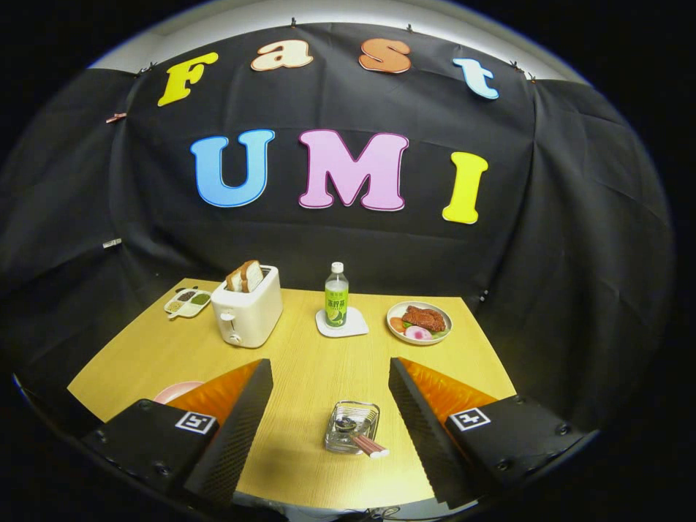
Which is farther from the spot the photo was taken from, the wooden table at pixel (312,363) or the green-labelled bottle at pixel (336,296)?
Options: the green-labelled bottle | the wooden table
the green-labelled bottle

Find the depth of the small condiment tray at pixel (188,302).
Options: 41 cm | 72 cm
72 cm

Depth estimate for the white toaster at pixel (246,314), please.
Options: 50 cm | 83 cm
50 cm

